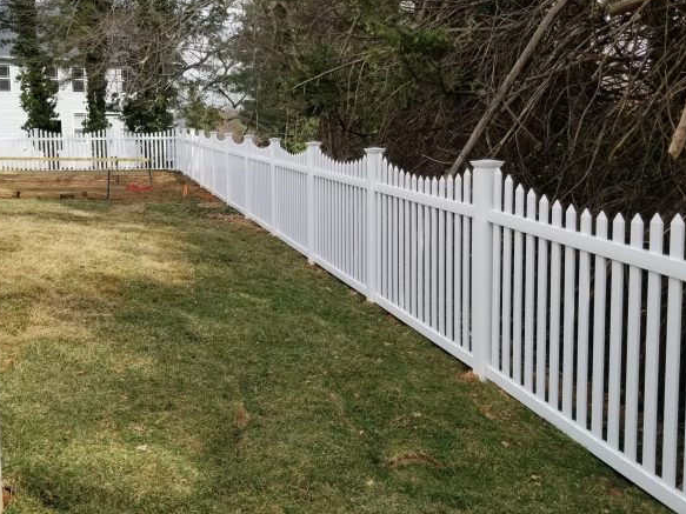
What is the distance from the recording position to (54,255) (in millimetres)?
7621

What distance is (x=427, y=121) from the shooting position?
7.65 m

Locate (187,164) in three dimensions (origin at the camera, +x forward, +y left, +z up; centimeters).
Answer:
(2199, 438, 262)

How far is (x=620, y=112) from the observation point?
16.4ft

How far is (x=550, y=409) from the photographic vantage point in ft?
15.2

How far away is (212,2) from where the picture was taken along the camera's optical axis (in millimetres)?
14633

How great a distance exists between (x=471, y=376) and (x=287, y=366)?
125 cm

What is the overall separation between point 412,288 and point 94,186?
12381mm

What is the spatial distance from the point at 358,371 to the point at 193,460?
1756 mm

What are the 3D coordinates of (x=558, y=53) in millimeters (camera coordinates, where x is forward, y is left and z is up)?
(5844, -1579, 1498)

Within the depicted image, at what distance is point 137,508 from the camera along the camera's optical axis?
346 centimetres

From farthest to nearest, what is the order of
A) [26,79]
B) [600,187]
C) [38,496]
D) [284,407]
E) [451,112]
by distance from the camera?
[26,79] > [451,112] > [600,187] > [284,407] > [38,496]

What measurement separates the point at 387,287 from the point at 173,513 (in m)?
3.76

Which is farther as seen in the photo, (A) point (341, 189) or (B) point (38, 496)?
(A) point (341, 189)

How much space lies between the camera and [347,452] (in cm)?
421

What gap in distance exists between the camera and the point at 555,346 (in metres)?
4.53

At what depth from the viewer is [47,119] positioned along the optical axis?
29.5 m

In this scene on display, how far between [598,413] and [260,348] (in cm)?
248

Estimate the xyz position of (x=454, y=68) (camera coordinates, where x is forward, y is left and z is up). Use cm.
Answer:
(658, -93, 157)

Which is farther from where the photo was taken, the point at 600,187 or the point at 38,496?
the point at 600,187

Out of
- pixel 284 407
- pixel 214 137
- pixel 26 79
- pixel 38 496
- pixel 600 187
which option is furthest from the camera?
pixel 26 79

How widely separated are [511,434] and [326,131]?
7.39 meters

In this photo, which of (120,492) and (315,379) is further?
(315,379)
